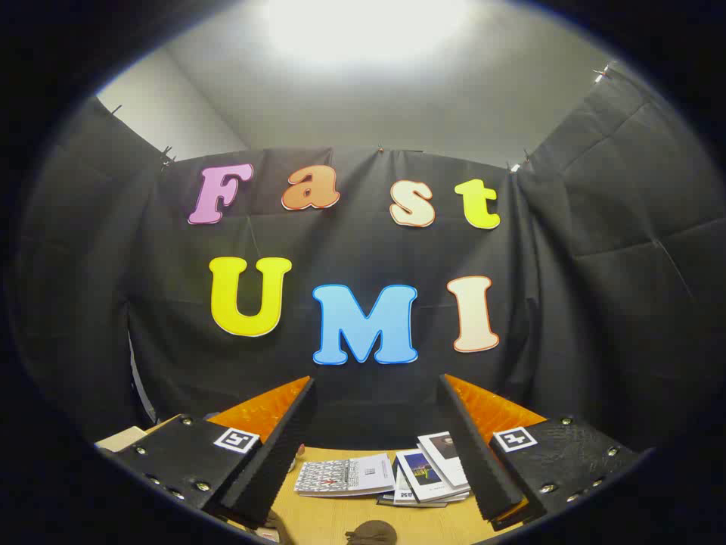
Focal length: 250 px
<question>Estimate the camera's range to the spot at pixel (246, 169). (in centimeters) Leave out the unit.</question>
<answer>96.4</answer>
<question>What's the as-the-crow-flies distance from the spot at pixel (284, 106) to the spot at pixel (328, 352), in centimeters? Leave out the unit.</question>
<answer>289.2</answer>
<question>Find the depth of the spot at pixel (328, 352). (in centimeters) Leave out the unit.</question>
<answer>73.4</answer>
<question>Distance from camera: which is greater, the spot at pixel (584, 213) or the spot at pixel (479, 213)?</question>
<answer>spot at pixel (479, 213)</answer>
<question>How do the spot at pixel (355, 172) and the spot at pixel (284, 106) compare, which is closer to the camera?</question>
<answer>spot at pixel (355, 172)</answer>
